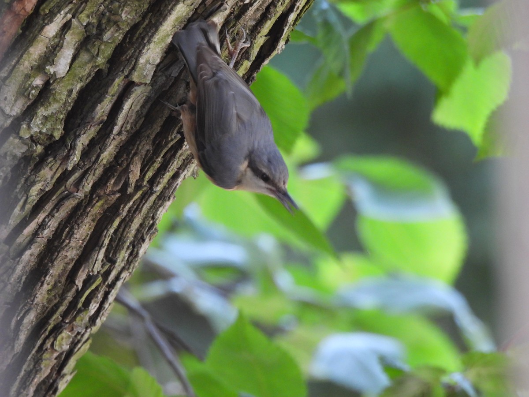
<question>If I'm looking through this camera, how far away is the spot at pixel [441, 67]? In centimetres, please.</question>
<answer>47 centimetres</answer>
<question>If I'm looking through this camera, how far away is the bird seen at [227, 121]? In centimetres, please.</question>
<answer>47 centimetres</answer>
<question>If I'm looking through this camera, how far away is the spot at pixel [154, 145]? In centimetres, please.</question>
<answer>40 centimetres</answer>
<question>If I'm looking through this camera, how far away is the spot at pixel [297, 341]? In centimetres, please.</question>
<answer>67 centimetres</answer>
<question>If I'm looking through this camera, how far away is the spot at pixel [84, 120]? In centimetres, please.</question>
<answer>38 centimetres</answer>
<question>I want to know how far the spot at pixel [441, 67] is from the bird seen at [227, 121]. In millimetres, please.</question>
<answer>125 millimetres</answer>
